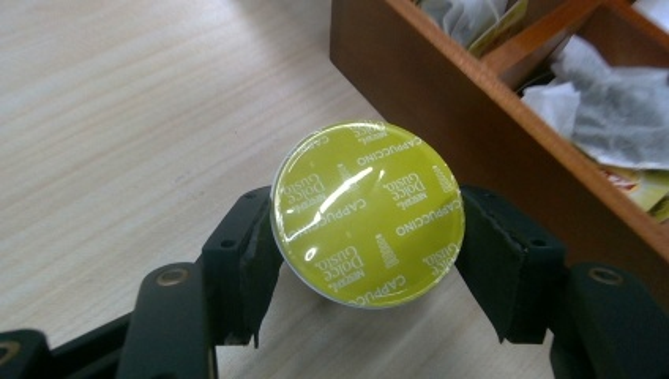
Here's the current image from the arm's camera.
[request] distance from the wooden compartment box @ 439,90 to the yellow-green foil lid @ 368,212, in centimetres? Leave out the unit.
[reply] 5.4
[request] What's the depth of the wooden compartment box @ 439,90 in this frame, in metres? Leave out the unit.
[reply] 0.114
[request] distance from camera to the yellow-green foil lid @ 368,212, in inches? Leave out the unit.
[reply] 3.4
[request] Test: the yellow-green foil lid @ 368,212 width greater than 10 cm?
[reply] no
